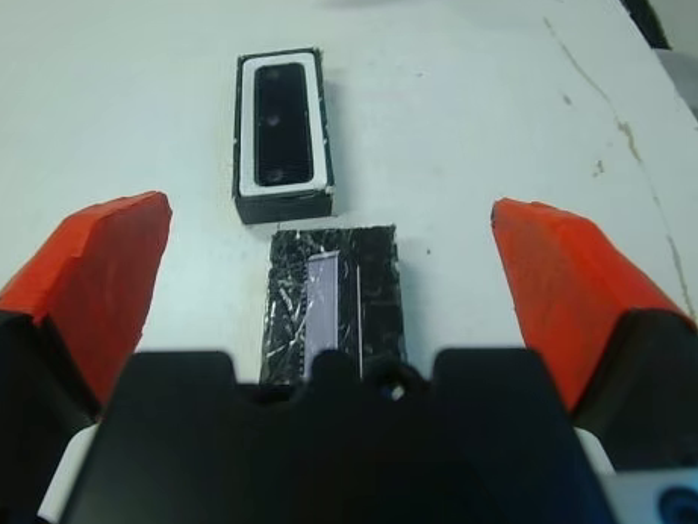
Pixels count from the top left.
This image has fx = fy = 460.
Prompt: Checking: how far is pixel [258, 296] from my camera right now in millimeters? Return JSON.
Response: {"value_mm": 205}

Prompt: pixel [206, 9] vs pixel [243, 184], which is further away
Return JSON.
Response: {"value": "pixel [206, 9]"}

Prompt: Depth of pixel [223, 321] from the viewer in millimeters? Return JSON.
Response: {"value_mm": 200}

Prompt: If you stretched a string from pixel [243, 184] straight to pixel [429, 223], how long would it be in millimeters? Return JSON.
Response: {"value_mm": 89}

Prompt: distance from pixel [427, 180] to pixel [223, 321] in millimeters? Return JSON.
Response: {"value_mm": 120}

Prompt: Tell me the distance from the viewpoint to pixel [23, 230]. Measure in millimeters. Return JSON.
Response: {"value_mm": 235}

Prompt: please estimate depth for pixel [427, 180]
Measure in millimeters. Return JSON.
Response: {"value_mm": 228}

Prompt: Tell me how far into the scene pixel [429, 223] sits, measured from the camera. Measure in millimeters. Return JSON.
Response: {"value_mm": 216}

